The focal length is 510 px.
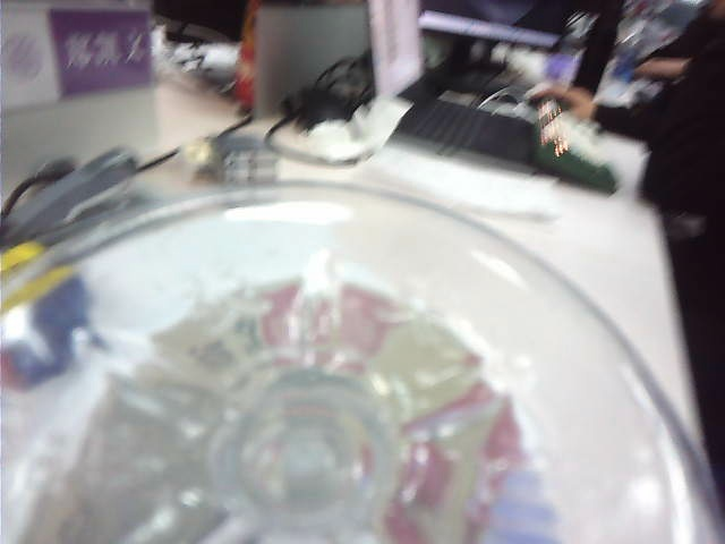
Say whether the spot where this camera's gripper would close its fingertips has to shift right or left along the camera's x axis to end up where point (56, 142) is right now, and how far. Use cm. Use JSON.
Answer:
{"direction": "left", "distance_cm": 29.9}

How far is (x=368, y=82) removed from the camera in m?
0.952

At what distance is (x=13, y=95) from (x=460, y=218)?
0.452 meters

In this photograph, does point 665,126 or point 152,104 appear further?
point 665,126

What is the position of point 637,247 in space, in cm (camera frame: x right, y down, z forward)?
(32.3, -3.1, 63.0)

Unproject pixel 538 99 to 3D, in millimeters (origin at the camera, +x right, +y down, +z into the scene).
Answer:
(373, -391, 1158)

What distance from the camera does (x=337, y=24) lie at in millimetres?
922

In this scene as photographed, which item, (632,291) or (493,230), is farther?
(493,230)

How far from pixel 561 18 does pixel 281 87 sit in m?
0.688

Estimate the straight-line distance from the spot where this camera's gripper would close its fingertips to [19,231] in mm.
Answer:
407

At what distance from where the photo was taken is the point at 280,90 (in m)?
0.833

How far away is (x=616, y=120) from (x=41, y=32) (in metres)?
1.078

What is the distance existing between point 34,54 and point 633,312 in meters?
0.593

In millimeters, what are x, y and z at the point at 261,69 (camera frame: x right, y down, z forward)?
(-167, -306, 776)

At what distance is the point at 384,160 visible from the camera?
72.7cm

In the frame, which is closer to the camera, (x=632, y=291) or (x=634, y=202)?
(x=632, y=291)

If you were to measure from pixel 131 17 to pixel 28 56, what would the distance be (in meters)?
0.122

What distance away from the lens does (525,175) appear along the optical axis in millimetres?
786

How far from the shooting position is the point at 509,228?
61.6 centimetres

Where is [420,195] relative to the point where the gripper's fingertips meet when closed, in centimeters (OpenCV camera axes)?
(7.1, -13.8, 56.1)

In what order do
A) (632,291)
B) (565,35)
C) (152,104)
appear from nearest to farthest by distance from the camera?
1. (632,291)
2. (152,104)
3. (565,35)

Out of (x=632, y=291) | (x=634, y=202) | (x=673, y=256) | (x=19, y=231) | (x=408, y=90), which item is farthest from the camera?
(x=408, y=90)

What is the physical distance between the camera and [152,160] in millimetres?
604

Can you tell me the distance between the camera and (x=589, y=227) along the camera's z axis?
659 mm

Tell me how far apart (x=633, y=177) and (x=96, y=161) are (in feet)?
2.668

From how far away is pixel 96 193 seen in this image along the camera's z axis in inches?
17.81
